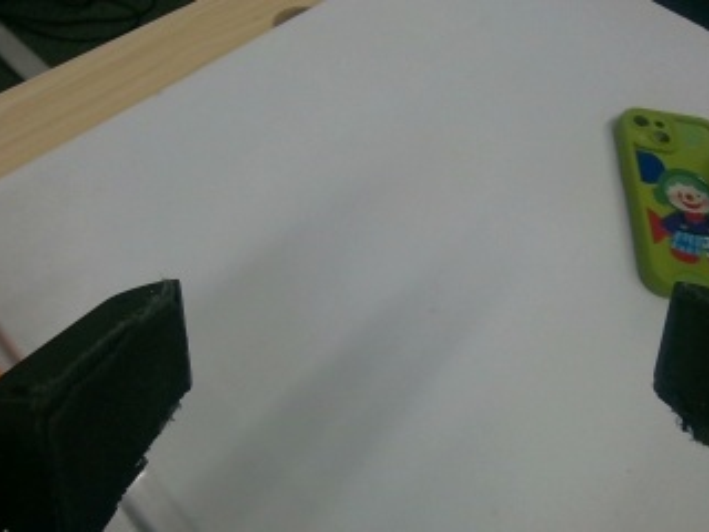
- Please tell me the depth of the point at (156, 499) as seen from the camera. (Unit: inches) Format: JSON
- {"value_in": 9}
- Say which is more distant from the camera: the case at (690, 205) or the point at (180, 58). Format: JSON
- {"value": "point at (180, 58)"}
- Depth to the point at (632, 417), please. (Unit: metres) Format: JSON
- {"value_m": 0.24}
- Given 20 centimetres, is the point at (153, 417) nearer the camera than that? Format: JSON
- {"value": true}
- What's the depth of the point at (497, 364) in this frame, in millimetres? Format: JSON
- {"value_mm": 256}
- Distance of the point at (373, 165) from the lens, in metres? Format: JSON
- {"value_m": 0.32}
